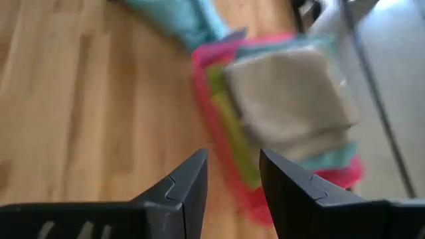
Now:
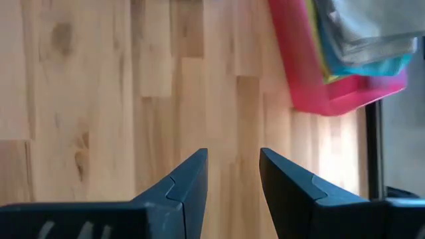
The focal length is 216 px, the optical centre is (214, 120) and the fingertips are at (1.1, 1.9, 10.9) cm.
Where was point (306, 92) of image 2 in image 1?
[242, 197]
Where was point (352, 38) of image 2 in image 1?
[272, 141]
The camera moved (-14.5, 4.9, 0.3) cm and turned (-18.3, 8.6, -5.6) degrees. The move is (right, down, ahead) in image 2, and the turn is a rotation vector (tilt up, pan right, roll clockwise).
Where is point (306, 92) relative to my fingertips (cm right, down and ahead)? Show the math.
Match in image 1: (242, 197)
Lens distortion: small
With the camera's turn undone = (242, 197) rotated by (18.3, -8.6, 5.6) degrees = (205, 125)
Disparity in x = 205 − 306 = -101 px
Pixels from centre = 205 − 214 = -9 px
Depth = (focal length × move right − pixels from centre × move ahead) / disparity = (216 × (-14.5) − (-9) × 0.3) / (-101) = (-3132 − (-2.7)) / (-101) = -3129.3 / (-101) = 31.0 cm
Right of the camera ≈ 13.4 cm
Down from the camera ≈ -4.0 cm
Offset = (right, down, depth) − fingertips = (13.4, -4.0, 31.0) − (1.1, 1.9, 10.9) = (12.3, -5.9, 20.1) cm
Is that point where the fingertips would close? no
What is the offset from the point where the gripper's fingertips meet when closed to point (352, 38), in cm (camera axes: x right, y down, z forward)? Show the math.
Match in image 1: (272, 141)
Lens distortion: small
With the camera's turn undone = (272, 141) rotated by (18.3, -8.6, 5.6) degrees = (240, 76)
Disparity in x = 240 − 352 = -112 px
Pixels from centre = 240 − 214 = 26 px
Depth = (focal length × move right − pixels from centre × move ahead) / disparity = (216 × (-14.5) − 26 × 0.3) / (-112) = (-3132 − 7.8) / (-112) = -3139.8 / (-112) = 28.0 cm
Right of the camera ≈ 18.3 cm
Down from the camera ≈ -10.8 cm
Offset = (right, down, depth) − fingertips = (18.3, -10.8, 28.0) − (1.1, 1.9, 10.9) = (17.2, -12.7, 17.1) cm
Is that point where the fingertips would close? no
